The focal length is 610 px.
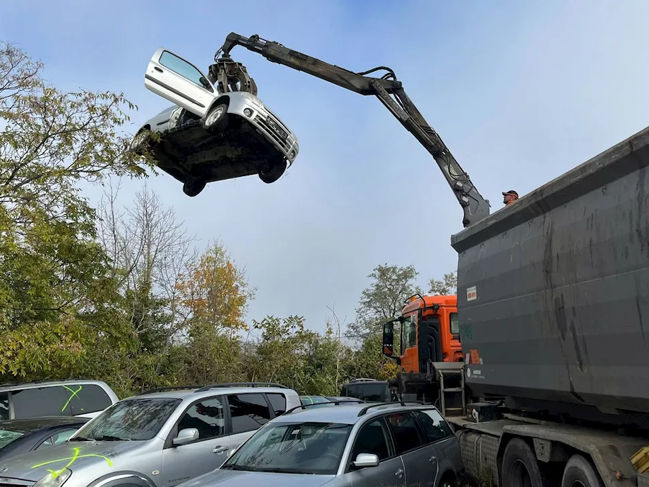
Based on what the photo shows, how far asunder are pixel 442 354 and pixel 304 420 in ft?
21.4

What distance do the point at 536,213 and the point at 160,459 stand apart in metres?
4.75

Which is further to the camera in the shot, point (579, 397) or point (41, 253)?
point (41, 253)

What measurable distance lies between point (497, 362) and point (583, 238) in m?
2.33

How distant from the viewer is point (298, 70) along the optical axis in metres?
11.9

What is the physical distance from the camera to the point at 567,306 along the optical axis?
536 centimetres

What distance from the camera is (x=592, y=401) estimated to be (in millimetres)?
5251

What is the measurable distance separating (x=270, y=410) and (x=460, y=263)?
3.26m

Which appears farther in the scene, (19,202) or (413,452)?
(19,202)

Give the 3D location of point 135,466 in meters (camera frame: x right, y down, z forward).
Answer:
(-1.96, 2.31, 6.42)

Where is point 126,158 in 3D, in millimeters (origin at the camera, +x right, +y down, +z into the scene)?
(-3818, -1647, 11973)

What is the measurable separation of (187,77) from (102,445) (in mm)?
6378

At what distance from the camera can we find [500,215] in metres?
6.85

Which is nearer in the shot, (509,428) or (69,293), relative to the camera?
(509,428)

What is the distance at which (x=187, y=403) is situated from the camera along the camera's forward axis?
7318 millimetres

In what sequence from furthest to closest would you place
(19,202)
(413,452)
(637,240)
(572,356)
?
(19,202)
(413,452)
(572,356)
(637,240)

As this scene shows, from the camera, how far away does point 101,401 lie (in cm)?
1104

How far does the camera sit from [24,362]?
1173 centimetres

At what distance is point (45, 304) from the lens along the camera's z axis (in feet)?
41.7

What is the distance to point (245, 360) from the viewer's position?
73.6 feet

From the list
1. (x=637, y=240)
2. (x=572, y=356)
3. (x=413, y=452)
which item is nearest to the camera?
(x=637, y=240)

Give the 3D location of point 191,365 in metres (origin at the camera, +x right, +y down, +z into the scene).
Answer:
(-4.63, 4.27, 21.61)

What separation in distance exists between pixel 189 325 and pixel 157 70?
1415cm
